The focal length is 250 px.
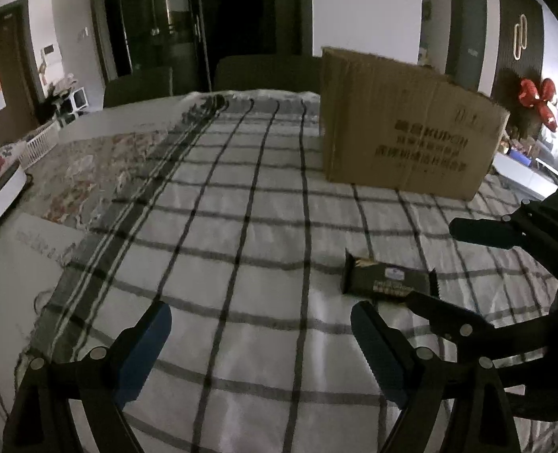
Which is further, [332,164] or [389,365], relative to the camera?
[332,164]

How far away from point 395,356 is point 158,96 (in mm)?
921

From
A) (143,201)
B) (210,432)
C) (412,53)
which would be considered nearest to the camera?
(210,432)

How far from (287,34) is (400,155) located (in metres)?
1.394

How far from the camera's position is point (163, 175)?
12.21 inches

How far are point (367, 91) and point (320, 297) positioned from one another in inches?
7.69

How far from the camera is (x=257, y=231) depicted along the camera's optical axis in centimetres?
23.3

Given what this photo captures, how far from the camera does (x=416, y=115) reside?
0.210m

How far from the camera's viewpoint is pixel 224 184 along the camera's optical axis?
0.952ft

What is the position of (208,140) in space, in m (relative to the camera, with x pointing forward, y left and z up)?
(0.385, 0.117, 0.147)

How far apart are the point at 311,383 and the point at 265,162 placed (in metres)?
0.274

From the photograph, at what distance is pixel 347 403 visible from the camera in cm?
12.5

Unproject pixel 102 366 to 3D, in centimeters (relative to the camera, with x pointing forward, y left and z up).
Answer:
(5.5, 5.7, -4.6)

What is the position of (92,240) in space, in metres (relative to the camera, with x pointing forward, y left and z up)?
(0.223, 0.214, -0.014)

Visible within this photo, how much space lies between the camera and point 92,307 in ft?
0.544

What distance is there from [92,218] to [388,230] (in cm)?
35.5

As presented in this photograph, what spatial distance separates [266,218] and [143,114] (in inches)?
22.63

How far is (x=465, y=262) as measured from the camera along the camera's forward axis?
0.675ft

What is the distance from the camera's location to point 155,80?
2.199 feet

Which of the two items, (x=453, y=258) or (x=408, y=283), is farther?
(x=453, y=258)

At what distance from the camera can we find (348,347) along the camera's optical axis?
15.4cm

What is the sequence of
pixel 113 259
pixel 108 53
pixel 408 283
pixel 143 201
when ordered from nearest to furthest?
1. pixel 408 283
2. pixel 113 259
3. pixel 143 201
4. pixel 108 53

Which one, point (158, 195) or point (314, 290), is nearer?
point (314, 290)
